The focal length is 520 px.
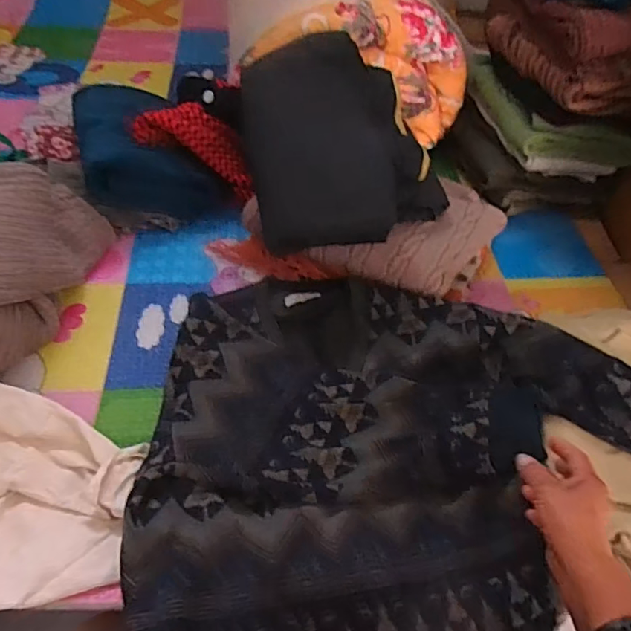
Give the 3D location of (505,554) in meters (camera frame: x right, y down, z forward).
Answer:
(0.198, 0.249, 0.540)

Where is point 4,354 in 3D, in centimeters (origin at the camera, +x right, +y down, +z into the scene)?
(-38.4, 4.8, 64.6)

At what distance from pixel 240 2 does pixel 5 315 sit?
78.8 centimetres

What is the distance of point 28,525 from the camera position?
543mm

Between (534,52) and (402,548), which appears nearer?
(402,548)

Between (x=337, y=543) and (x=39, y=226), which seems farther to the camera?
(x=39, y=226)

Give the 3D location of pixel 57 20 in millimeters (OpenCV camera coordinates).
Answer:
(-703, -804, 1417)

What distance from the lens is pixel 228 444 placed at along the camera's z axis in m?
0.598

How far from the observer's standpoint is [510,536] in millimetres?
546

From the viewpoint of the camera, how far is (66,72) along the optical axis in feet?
4.095

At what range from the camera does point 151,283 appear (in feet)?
2.632

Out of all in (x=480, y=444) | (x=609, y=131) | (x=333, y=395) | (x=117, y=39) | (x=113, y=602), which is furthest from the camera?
(x=117, y=39)

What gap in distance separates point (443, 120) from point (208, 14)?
865 mm

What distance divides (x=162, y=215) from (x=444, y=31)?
59.5 cm

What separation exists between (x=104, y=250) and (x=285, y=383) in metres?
0.393

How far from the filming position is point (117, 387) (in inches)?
26.80

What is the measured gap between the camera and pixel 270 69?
78.9 cm

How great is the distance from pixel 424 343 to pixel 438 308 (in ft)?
0.175

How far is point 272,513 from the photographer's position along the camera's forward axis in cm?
56.8

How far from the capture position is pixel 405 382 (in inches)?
26.28

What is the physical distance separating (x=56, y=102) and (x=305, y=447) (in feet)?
3.233

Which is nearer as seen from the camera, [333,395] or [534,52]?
[333,395]

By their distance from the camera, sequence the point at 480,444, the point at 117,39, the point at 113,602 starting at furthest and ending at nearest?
the point at 117,39 → the point at 480,444 → the point at 113,602
